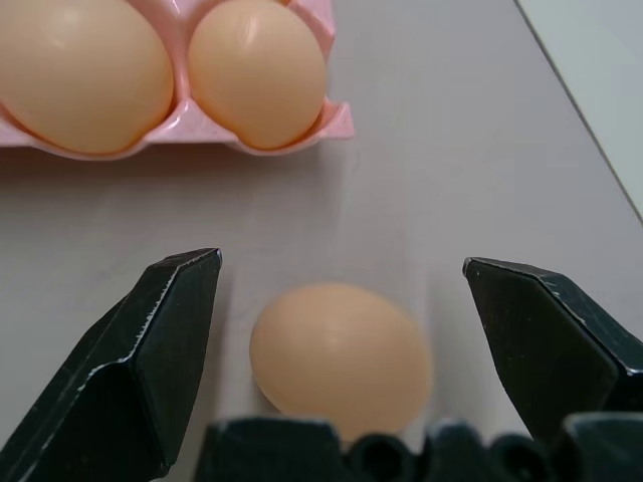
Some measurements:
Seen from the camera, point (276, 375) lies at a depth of 9.1 cm.
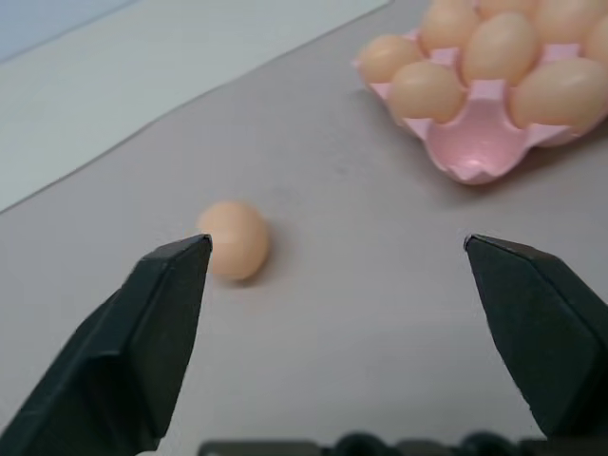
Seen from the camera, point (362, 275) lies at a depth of 19.4 cm.
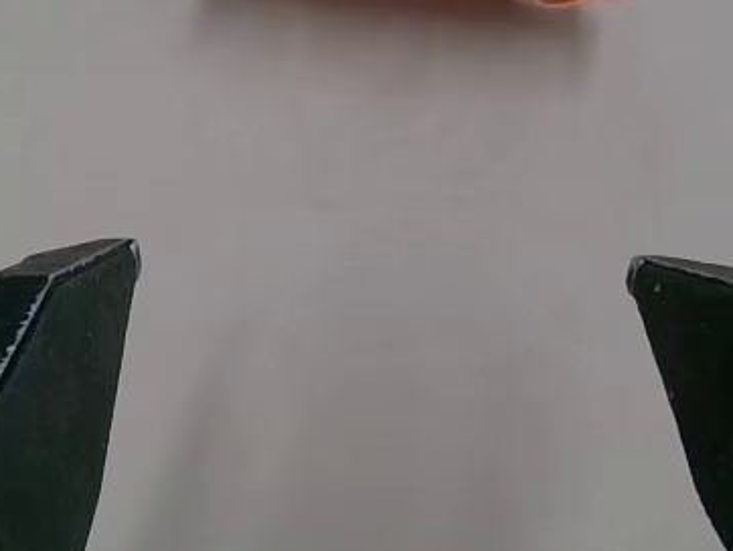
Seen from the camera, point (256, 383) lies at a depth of 21.2 cm.
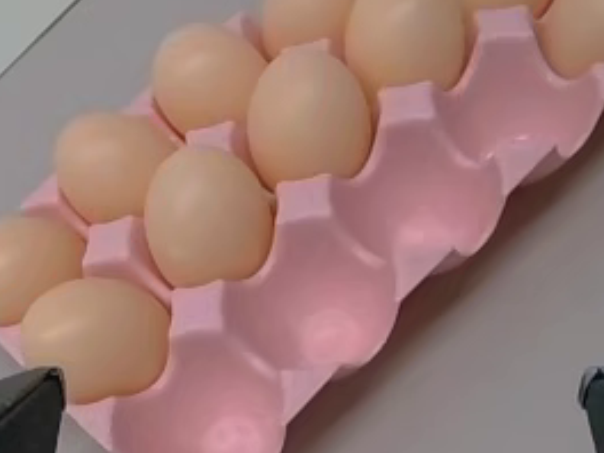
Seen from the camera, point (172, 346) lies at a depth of 25.3 cm.
